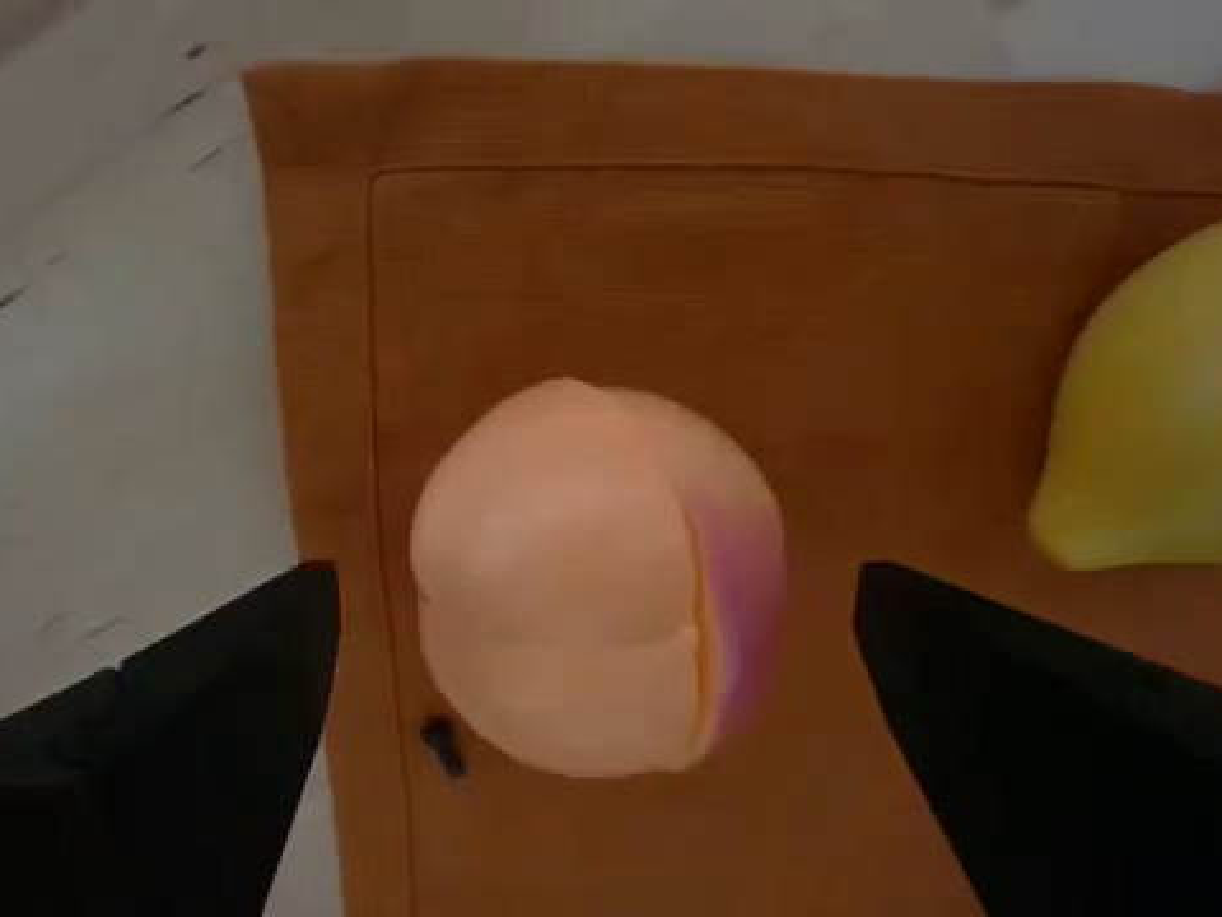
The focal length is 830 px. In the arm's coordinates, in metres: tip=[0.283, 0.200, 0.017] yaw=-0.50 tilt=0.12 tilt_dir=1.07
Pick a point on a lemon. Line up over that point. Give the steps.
Lemon: pixel (1205, 396)
Spot straight below the gripper: (603, 610)
Error right in the image ≈ 0.071 m
Error up in the image ≈ 0.029 m
Image right, in the arm's axes = (cos(yaw), sin(yaw)) = (cos(-0.50), sin(-0.50)) = (0.878, -0.479)
Image up, in the arm's axes = (-sin(yaw), cos(yaw)) = (0.479, 0.878)
Move = error right * image right + error up * image up = 0.071 * (0.878, -0.479) + 0.029 * (0.479, 0.878) = (0.076, -0.009) m
New position = tip + move = (0.283, 0.200) + (0.076, -0.009) = (0.359, 0.191) m
Distance to move = sqrt(0.076^2 + (-0.009)^2) = 0.077 m
Lined up to begin with (within 0.02 m)? 0.077 >= 0.02, so no
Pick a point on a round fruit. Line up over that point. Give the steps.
Round fruit: pixel (594, 612)
Spot straight below the gripper: (603, 610)
Error right in the image ≈ -0.002 m
Error up in the image ≈ 0.007 m
Image right, in the arm's axes = (cos(yaw), sin(yaw)) = (cos(-0.50), sin(-0.50)) = (0.878, -0.479)
Image up, in the arm's axes = (-sin(yaw), cos(yaw)) = (0.479, 0.878)
Move = error right * image right + error up * image up = -0.002 * (0.878, -0.479) + 0.007 * (0.479, 0.878) = (0.002, 0.007) m
New position = tip + move = (0.283, 0.200) + (0.002, 0.007) = (0.285, 0.207) m
Distance to move = sqrt(0.002^2 + 0.007^2) = 0.007 m
Lined up to begin with (within 0.02 m)? 0.007 < 0.02, so yes
